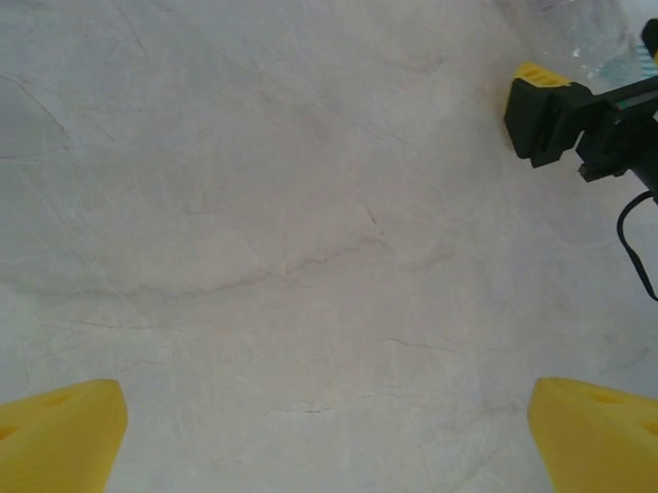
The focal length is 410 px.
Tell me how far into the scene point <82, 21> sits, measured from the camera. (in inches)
I'd estimate 7.0 in.

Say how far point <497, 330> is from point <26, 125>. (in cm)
Somewhere around 29.9 cm.

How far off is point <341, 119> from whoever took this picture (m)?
That's 0.242 m.

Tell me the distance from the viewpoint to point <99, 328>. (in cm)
Looks like 17.0 cm.

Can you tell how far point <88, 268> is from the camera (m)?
Roughly 0.170 m.

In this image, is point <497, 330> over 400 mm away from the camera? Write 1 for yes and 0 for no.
0

